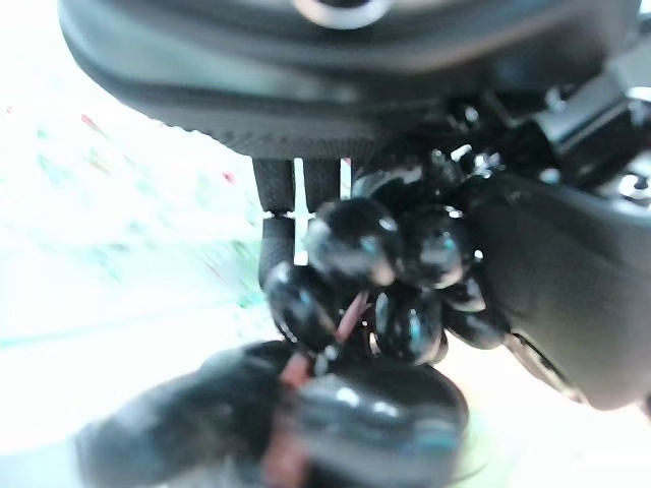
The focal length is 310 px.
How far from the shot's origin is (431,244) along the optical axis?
6.8 centimetres

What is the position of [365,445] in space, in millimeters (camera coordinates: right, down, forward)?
(5, 39, 64)

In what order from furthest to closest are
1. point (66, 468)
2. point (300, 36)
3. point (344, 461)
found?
point (66, 468) > point (344, 461) > point (300, 36)

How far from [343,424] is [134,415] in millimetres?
57

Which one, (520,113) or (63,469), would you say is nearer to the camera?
(520,113)

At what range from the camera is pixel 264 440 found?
2.66 inches

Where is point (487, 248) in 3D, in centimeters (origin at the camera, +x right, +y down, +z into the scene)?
(3.3, -0.2, 6.9)

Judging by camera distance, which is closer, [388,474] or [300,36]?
[300,36]

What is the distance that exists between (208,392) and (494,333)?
7.6cm

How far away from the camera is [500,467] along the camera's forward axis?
0.251m

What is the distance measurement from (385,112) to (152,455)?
92mm

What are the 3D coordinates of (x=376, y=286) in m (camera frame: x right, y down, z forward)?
(0.009, 0.008, 0.076)

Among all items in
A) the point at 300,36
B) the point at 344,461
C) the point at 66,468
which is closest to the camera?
the point at 300,36

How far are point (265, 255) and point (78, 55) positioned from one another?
0.320 feet

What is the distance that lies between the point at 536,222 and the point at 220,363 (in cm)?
8.4

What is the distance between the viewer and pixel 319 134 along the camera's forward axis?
58mm

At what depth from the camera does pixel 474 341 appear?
0.085m

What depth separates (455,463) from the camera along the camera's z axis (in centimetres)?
7.0

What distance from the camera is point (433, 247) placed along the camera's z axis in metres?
0.068

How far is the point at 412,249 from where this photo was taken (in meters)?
0.070

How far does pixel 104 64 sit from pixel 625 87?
0.076 metres

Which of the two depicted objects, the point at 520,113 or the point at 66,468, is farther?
the point at 66,468

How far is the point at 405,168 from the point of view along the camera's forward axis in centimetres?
7.6
